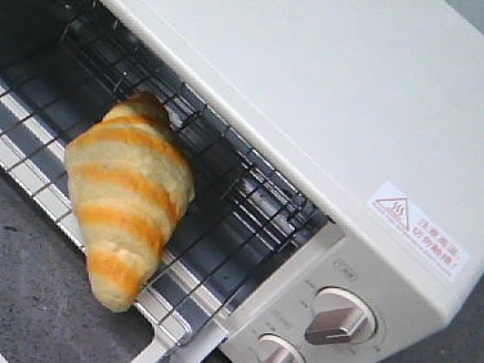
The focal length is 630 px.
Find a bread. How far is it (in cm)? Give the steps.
Position in the image: (129, 174)
Edges: (77, 214), (193, 187)
Apparent size = √((193 − 77)² + (214 − 187)²) = 119 px
Actual size ≈ 7.5 cm
Depth = focal length × actual size ÷ apparent size = 630 × 7.5 ÷ 119 = 39.7 cm
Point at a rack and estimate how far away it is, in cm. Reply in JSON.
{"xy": [26, 99], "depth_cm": 46.7}
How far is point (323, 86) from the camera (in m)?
0.334
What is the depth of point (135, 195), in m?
0.373
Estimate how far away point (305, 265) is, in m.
0.337
